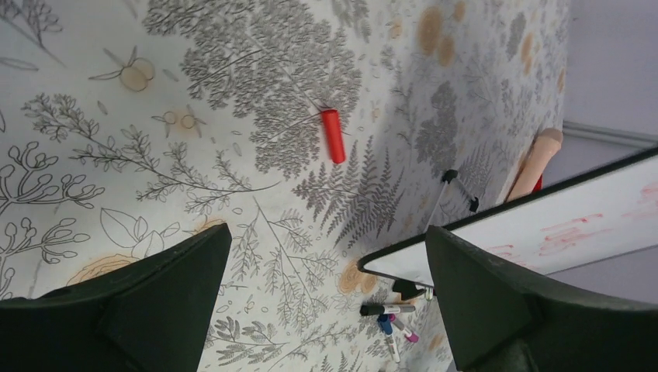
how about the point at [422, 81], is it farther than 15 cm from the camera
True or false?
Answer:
true
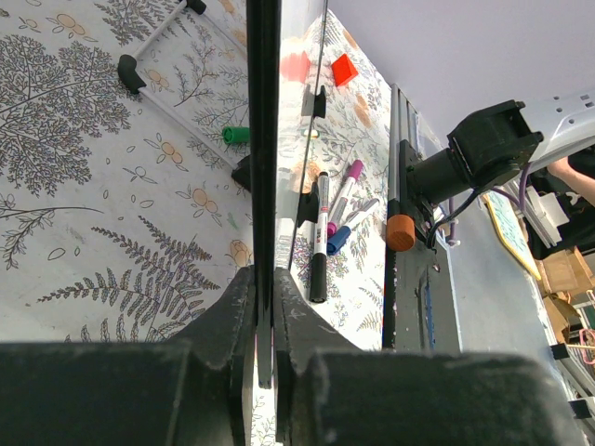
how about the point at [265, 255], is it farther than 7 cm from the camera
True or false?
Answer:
true
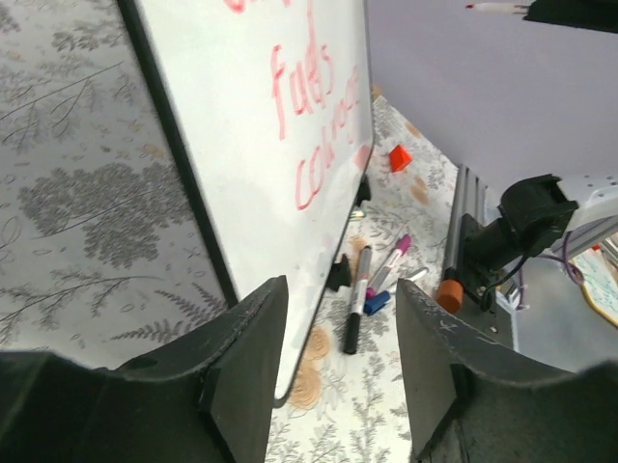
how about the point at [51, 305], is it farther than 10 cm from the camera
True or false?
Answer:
true
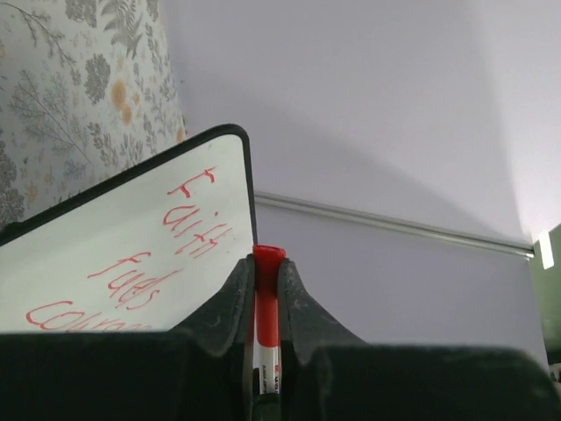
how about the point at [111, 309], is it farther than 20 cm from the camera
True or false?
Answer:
true
